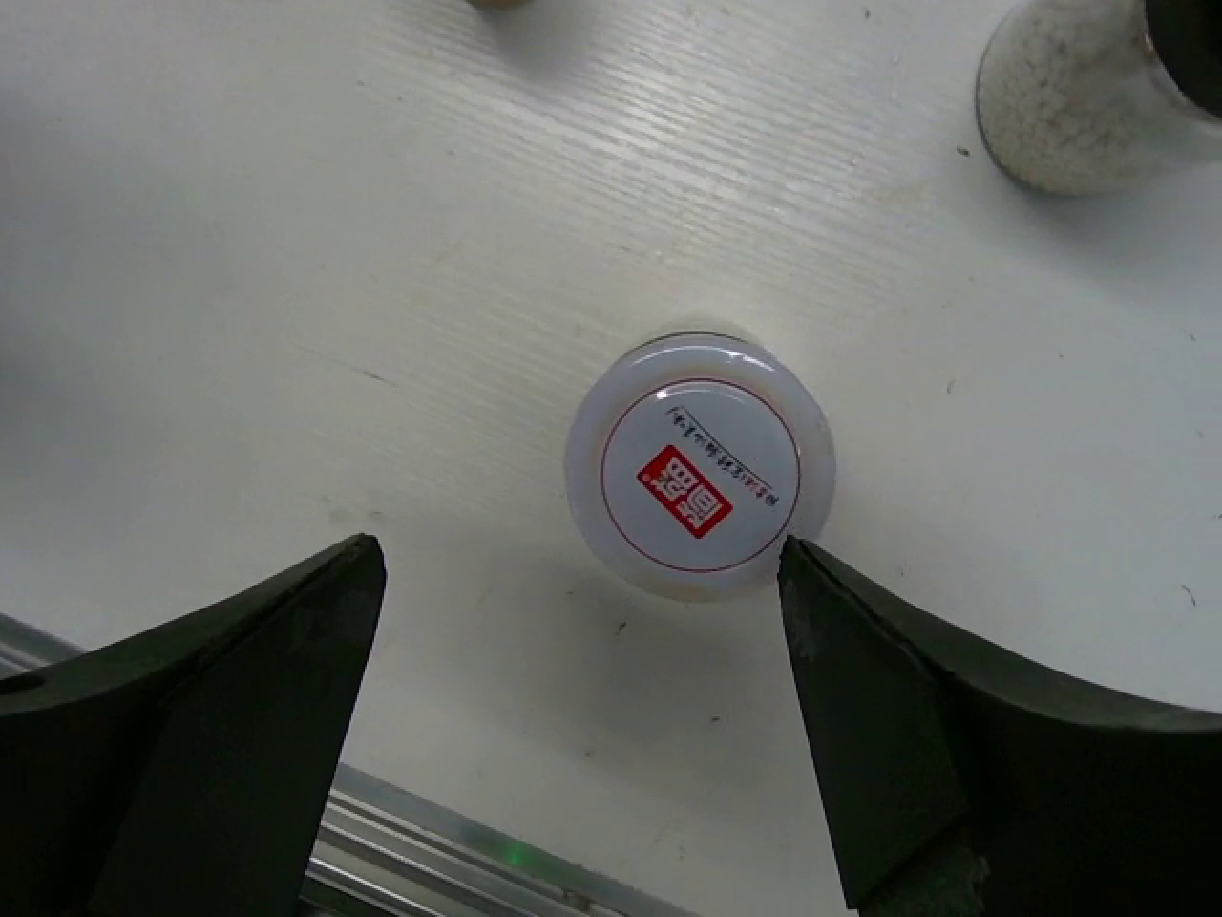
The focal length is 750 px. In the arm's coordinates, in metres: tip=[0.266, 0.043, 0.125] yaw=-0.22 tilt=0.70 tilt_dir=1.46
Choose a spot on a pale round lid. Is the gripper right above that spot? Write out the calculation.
Pale round lid: at (697, 459)
Going straight down, the gripper lands at: (593, 522)
Offset right in the image ~ 0.023 m
Offset up in the image ~ 0.015 m
Image right, in the arm's axes = (cos(yaw), sin(yaw)) = (cos(-0.22), sin(-0.22)) = (0.976, -0.218)
Image up, in the arm's axes = (-sin(yaw), cos(yaw)) = (0.218, 0.976)
Move = offset right * image right + offset up * image up = 0.023 * (0.976, -0.218) + 0.015 * (0.218, 0.976) = (0.026, 0.010) m
Goal = tip + move = (0.266, 0.043) + (0.026, 0.010) = (0.292, 0.053) m
Length of the move = sqrt(0.026**2 + 0.010**2) = 0.028 m
Lined up (within 0.02 m)? 0.028 >= 0.02, so no
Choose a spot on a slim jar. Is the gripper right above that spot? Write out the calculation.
Slim jar: at (1096, 90)
Going straight down, the gripper lands at: (593, 522)
Offset right in the image ~ 0.118 m
Offset up in the image ~ 0.101 m
Image right, in the arm's axes = (cos(yaw), sin(yaw)) = (cos(-0.22), sin(-0.22)) = (0.976, -0.218)
Image up, in the arm's axes = (-sin(yaw), cos(yaw)) = (0.218, 0.976)
Move = offset right * image right + offset up * image up = 0.118 * (0.976, -0.218) + 0.101 * (0.218, 0.976) = (0.137, 0.073) m
Goal = tip + move = (0.266, 0.043) + (0.137, 0.073) = (0.403, 0.116) m
Length of the move = sqrt(0.137**2 + 0.073**2) = 0.155 m
Lined up (within 0.02 m)? 0.155 >= 0.02, so no
